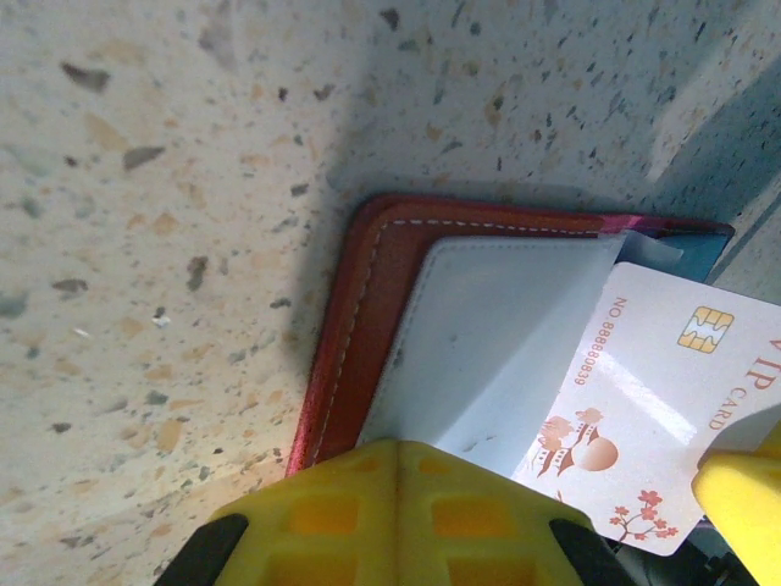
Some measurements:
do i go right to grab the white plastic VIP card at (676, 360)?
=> Yep
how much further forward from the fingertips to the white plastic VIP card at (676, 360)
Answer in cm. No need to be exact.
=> 3
